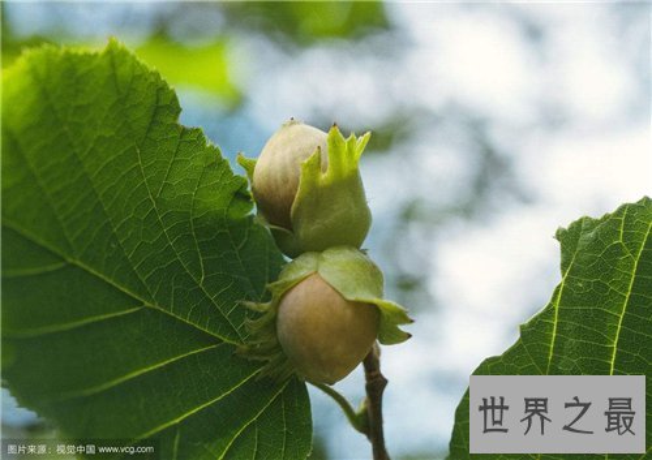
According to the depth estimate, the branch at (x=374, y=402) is 0.239 meters from the camera.
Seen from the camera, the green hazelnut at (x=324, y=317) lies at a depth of 0.216 meters.
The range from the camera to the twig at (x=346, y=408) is 0.248 meters.
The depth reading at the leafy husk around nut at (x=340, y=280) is 0.217 meters.
